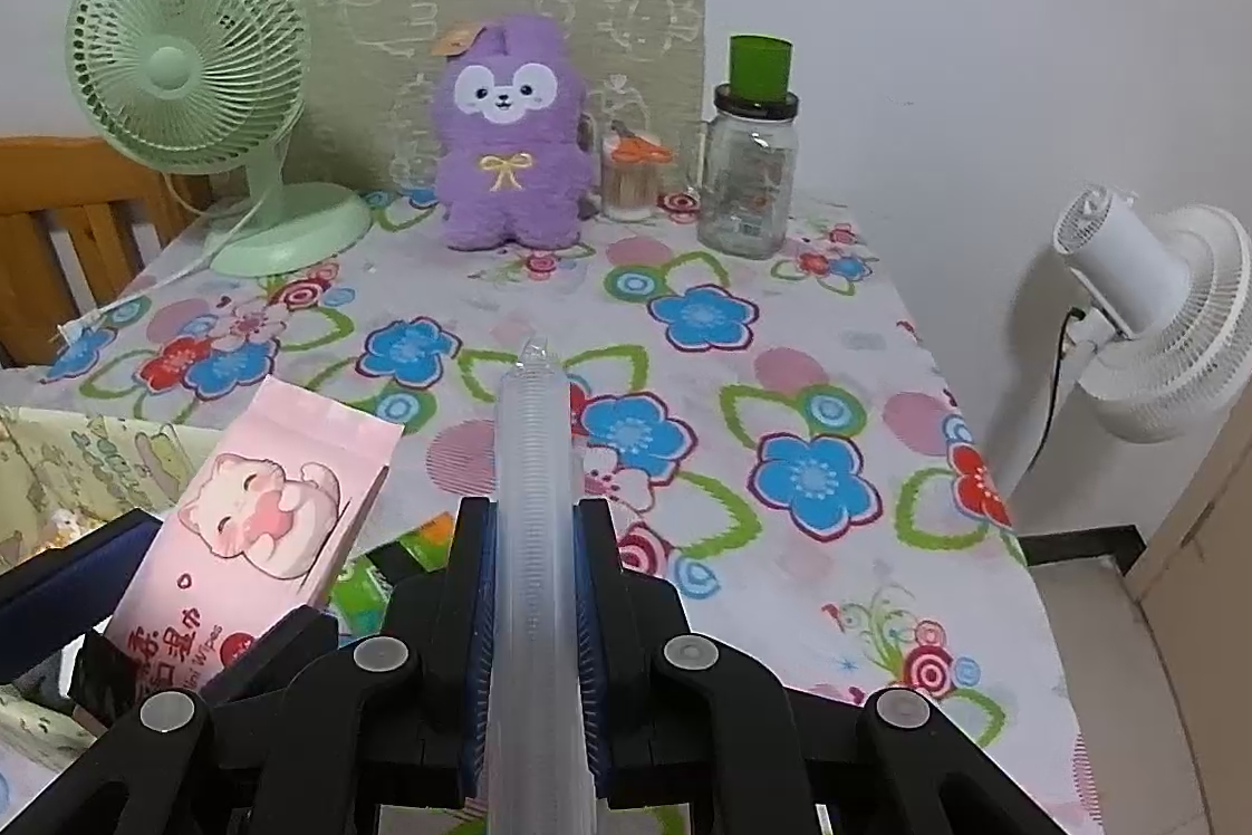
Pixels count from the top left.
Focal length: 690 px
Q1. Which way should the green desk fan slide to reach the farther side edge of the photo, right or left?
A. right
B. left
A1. A.

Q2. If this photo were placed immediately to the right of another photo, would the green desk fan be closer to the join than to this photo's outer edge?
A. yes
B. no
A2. A.

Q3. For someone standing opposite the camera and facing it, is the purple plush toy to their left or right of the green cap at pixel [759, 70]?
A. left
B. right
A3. B.

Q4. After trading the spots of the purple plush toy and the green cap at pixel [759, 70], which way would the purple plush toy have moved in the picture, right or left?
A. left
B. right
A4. B.

